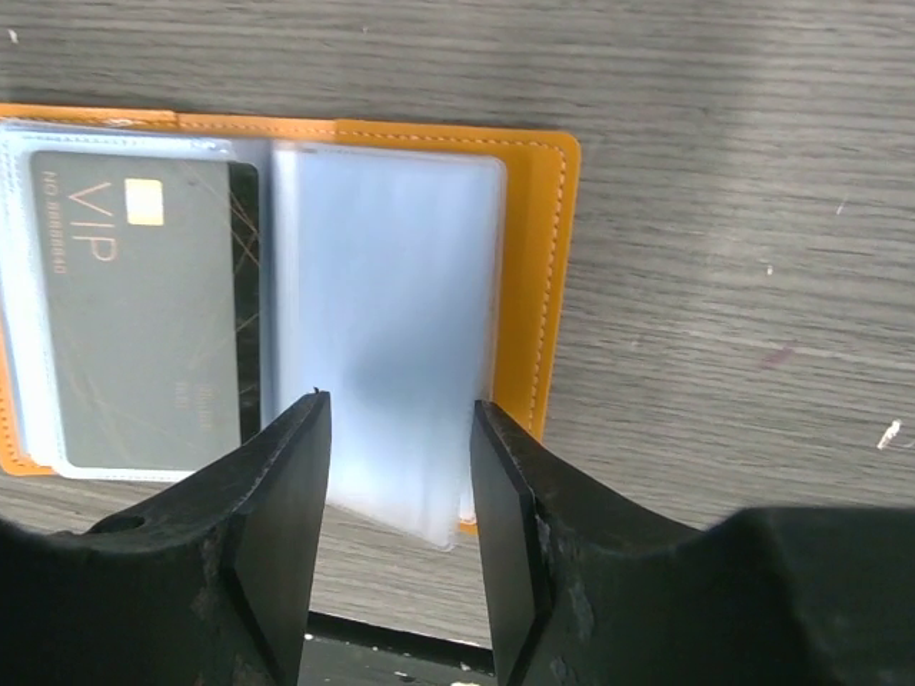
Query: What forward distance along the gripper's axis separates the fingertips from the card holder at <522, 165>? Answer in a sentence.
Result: To be level with the card holder at <522, 165>, the gripper must still advance 1.5in.
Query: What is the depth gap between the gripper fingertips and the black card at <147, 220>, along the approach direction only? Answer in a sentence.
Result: The along-axis distance from the fingertips to the black card works out to 1.4in.
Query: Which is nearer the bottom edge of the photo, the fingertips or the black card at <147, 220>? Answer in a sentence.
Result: The fingertips are nearer the bottom of the photo than the black card at <147, 220>.
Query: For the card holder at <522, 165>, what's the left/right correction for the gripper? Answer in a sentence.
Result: Measured left/right from the fingertips, the card holder at <522, 165> sits 1.1in to the right.
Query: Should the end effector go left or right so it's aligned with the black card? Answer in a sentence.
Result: The side of the gripper that the black card is on is the left.
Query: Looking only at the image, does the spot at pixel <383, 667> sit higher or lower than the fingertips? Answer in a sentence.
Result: The spot at pixel <383, 667> is lower in the image.
